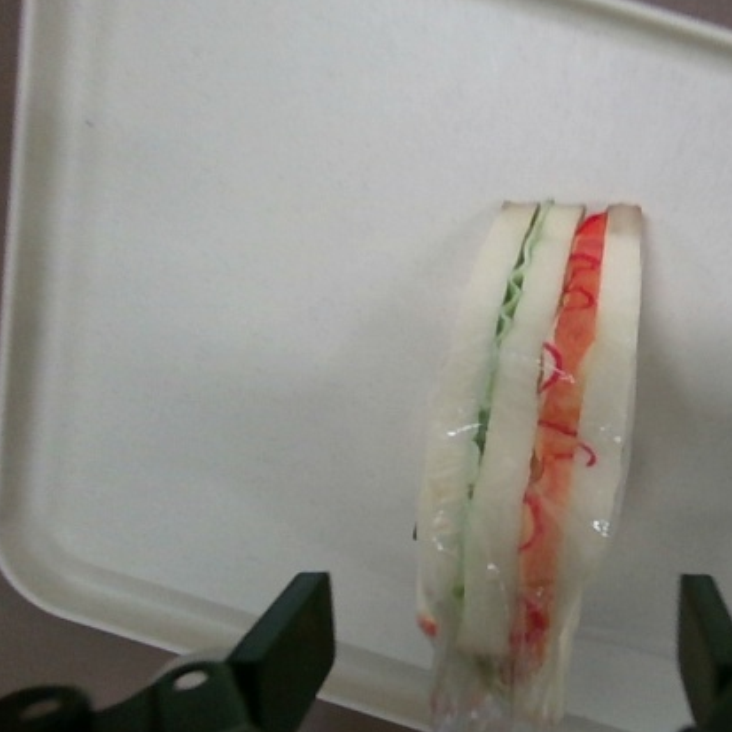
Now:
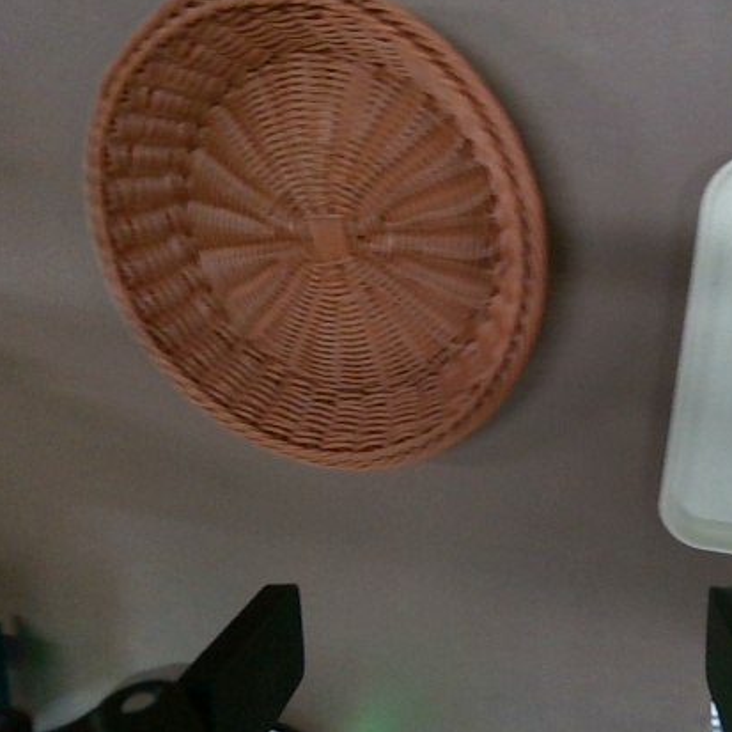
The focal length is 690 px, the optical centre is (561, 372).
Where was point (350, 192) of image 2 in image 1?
out of view
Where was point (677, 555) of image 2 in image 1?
[46, 624]
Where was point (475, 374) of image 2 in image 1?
out of view
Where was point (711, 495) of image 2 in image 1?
[97, 522]
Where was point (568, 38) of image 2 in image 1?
out of view
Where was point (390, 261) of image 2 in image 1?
out of view
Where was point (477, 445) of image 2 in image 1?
out of view
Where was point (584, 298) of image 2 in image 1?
out of view
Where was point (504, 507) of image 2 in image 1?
out of view
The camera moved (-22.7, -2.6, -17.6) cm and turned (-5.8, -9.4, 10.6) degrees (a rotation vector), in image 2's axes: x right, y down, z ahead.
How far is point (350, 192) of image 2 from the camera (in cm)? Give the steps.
Match in image 1: out of view, so can't triangulate
Depth ≈ 43.1 cm
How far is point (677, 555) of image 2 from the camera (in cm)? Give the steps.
Match in image 1: (46, 624)
Lens distortion: small
With the camera's turn undone = (46, 624) rotated by (5.8, 9.4, -10.6) degrees = (258, 597)
Disparity in x = 258 - 677 = -419 px
Pixels from centre = 258 - 561 = -303 px
Depth = (focal length · move right - pixels from centre · move ahead) / disparity = (690 · (-22.7) - (-303) · (-17.6)) / (-419) = (-15663 - 5332.8) / (-419) = -20995.8 / (-419) = 50.1 cm
